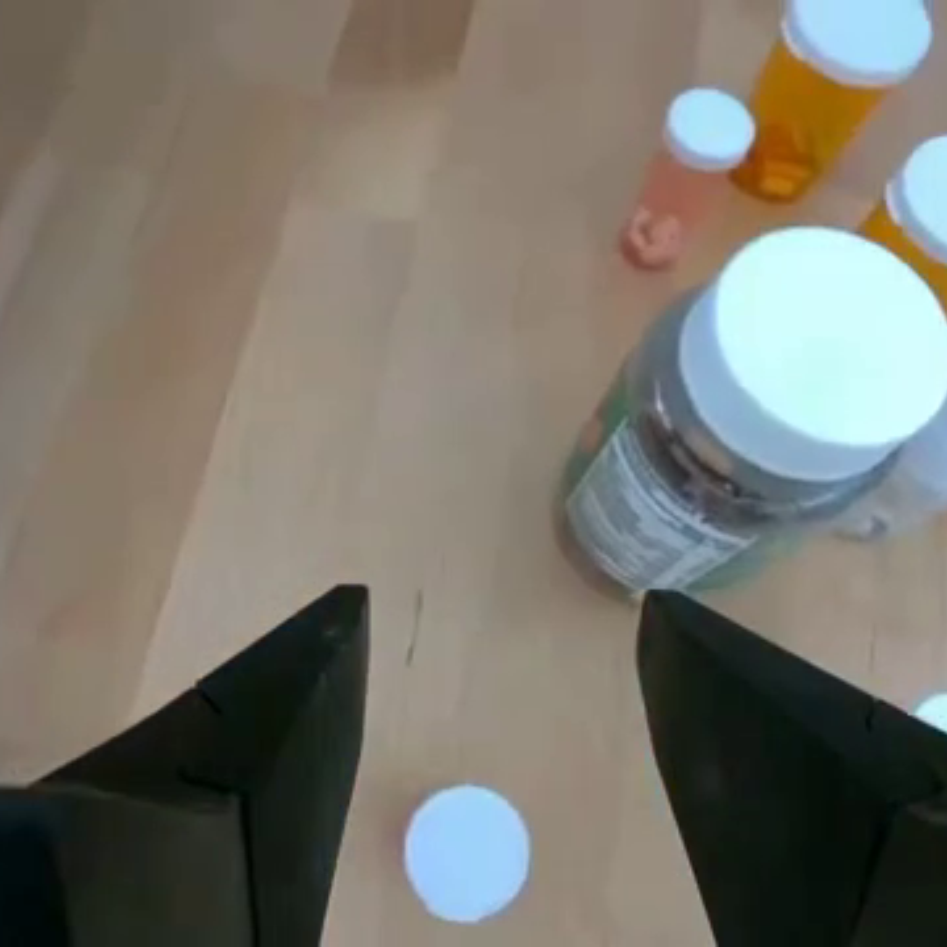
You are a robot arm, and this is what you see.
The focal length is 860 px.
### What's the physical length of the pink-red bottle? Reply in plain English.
Along its longest axis, the pink-red bottle measures 6.1 centimetres.

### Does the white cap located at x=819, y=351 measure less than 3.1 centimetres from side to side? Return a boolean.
false

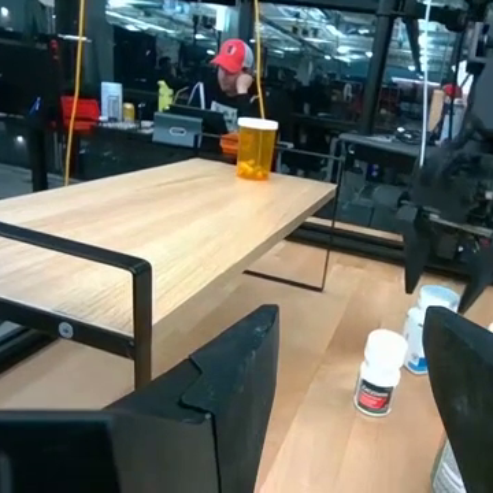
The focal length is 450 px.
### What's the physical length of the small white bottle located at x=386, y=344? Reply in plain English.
Along its longest axis, the small white bottle located at x=386, y=344 measures 7.3 centimetres.

